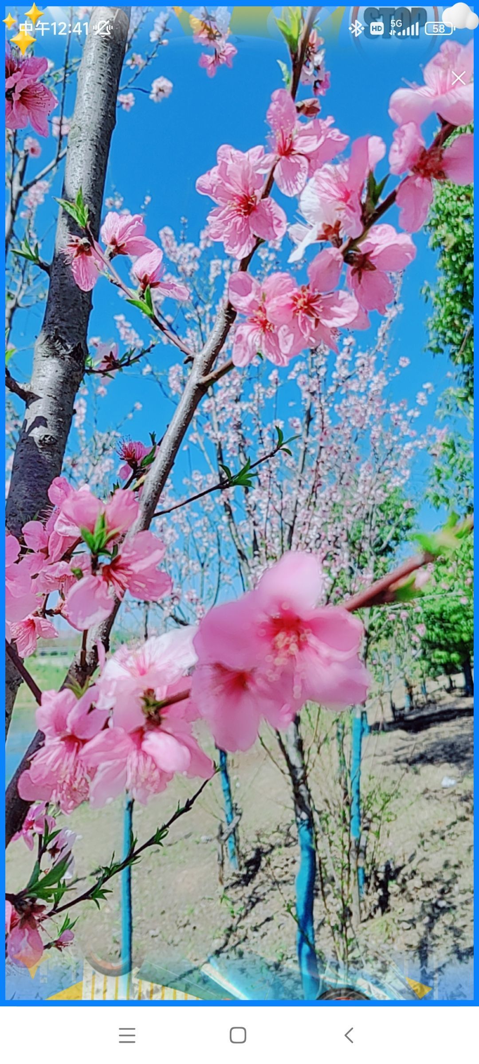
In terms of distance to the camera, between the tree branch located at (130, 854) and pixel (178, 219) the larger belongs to pixel (178, 219).
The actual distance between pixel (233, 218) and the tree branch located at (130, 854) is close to 40 centimetres.
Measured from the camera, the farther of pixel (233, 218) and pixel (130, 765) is pixel (233, 218).
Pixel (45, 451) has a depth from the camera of 60 centimetres.
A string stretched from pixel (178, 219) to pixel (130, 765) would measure 54 centimetres.
